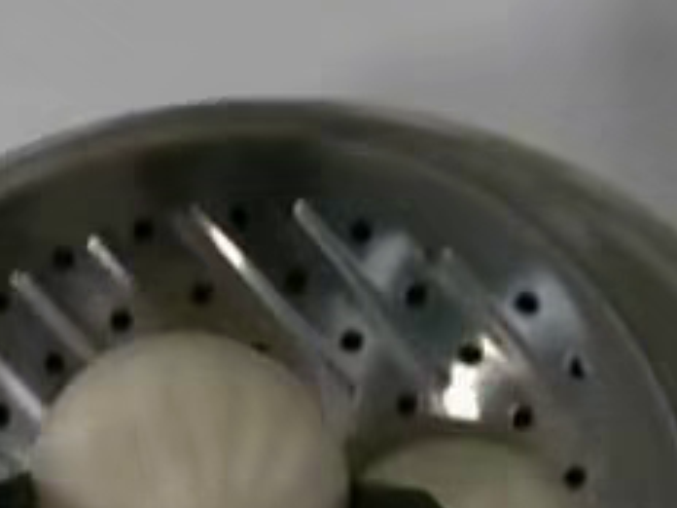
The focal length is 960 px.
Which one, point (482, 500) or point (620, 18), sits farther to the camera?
point (620, 18)

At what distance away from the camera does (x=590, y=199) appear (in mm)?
218

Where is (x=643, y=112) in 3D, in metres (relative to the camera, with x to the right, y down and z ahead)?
(0.130, -0.062, 0.457)

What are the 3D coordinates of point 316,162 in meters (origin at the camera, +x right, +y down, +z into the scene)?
(-0.008, -0.026, 0.277)

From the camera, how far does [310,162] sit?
0.907ft

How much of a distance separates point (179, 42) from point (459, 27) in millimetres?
122

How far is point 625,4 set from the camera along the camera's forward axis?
1.480 ft

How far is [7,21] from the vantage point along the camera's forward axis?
39.6 centimetres

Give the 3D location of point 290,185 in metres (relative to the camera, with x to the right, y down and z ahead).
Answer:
(-0.015, -0.020, 0.278)

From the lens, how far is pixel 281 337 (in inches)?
11.08

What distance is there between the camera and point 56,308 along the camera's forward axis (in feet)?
0.871

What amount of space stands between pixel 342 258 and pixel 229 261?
3.3 cm

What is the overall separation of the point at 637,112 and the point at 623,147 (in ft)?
0.054

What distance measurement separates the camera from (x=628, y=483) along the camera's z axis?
30.5cm

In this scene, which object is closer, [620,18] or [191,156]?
[191,156]

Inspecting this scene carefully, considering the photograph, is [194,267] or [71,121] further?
[71,121]

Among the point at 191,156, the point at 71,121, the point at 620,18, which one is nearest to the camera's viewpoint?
the point at 191,156

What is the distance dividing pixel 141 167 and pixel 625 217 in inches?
4.91

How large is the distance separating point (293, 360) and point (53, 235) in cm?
7.9

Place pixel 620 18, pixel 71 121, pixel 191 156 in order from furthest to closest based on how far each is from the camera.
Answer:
pixel 620 18
pixel 71 121
pixel 191 156

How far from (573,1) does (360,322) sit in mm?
226

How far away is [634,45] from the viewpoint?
17.86 inches

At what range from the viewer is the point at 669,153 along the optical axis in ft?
1.515
